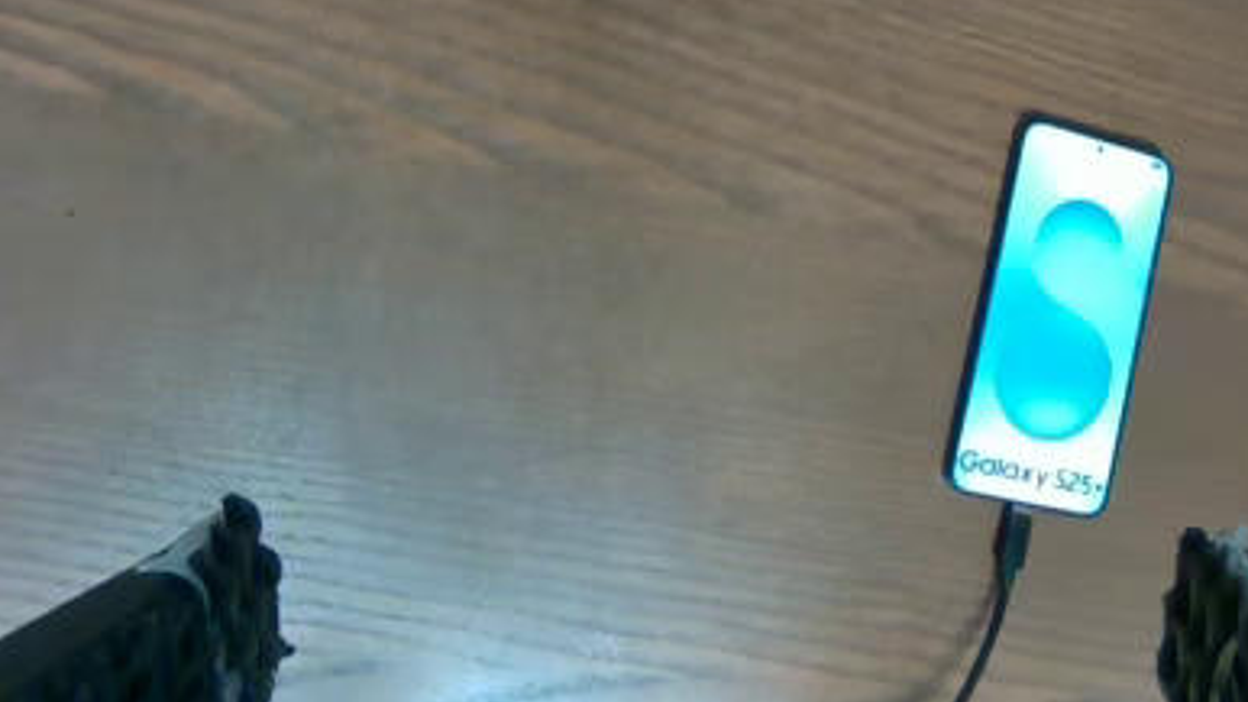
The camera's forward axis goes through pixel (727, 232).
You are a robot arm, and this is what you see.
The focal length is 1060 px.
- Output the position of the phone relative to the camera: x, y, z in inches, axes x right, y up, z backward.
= (5.0, -3.5, -17.2)
